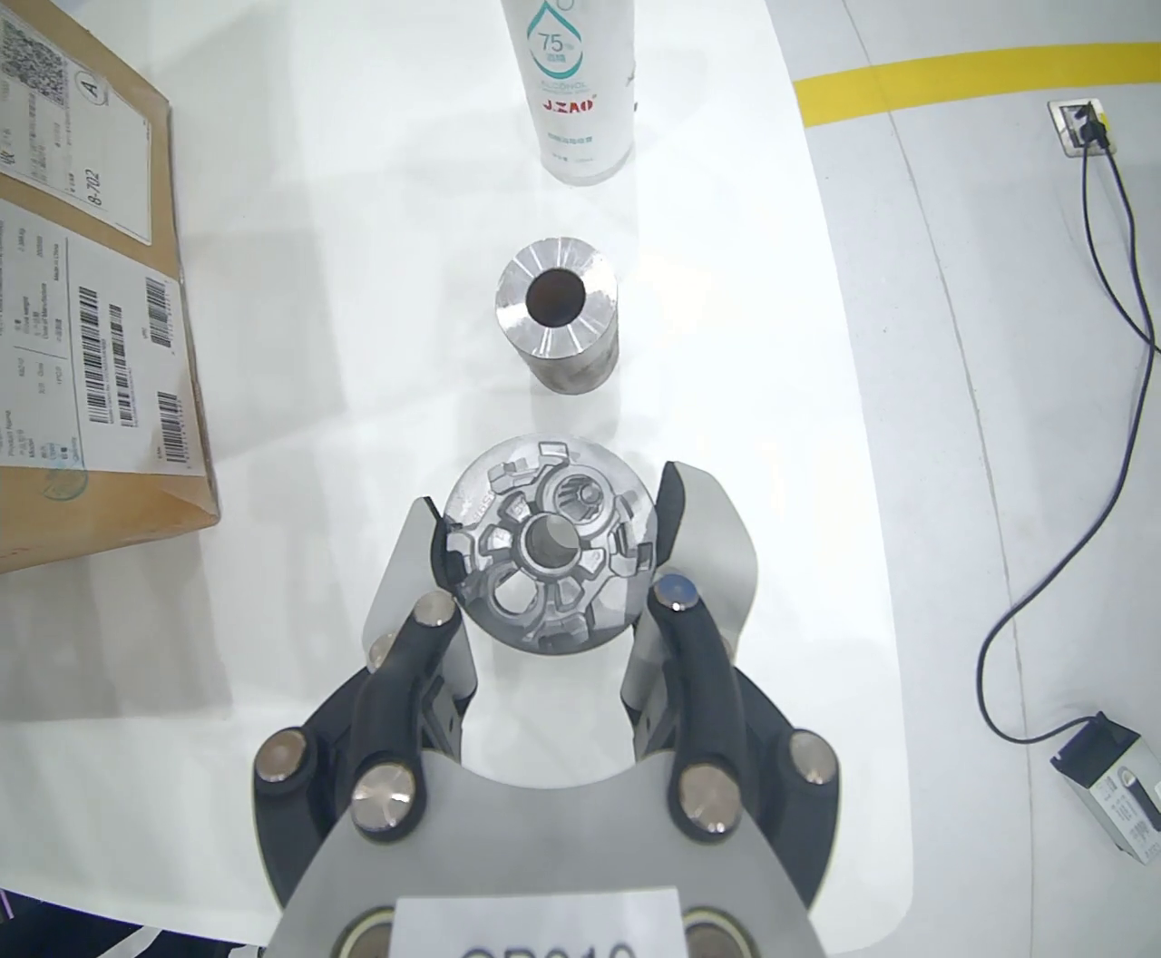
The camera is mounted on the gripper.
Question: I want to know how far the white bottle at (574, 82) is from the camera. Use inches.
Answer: 5.1

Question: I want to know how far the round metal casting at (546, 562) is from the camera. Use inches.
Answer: 4.3

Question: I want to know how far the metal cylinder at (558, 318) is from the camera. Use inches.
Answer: 5.3

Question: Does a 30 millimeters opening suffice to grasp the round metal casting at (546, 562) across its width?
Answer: no

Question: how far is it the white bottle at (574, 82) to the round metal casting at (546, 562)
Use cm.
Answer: 14.8

